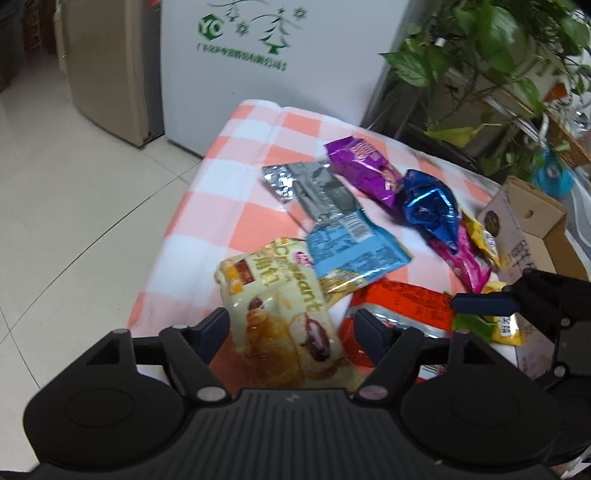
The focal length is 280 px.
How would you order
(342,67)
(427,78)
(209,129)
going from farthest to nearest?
(209,129) → (342,67) → (427,78)

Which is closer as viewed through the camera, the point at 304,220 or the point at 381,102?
the point at 304,220

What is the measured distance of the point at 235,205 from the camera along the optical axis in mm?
254

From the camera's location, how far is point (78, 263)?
0.47 m

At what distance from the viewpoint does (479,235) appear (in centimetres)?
26.3

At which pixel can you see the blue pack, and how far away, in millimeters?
(355,251), 210 millimeters

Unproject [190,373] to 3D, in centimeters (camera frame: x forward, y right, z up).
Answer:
(6.8, -2.9, -3.5)

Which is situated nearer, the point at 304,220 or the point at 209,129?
the point at 304,220

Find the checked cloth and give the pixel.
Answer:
(229, 177)

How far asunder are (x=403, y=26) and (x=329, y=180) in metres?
0.28

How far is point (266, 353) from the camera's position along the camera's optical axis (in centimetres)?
14.0

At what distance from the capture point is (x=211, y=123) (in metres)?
0.58

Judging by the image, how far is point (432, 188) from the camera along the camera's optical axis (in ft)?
0.80

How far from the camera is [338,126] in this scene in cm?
40.3

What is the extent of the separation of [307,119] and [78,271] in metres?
0.55

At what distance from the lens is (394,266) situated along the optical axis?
0.20 m

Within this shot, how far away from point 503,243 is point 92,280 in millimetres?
709

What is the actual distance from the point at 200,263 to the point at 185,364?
0.15 metres

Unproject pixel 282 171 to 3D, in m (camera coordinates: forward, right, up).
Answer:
(0.258, -0.009, 0.073)
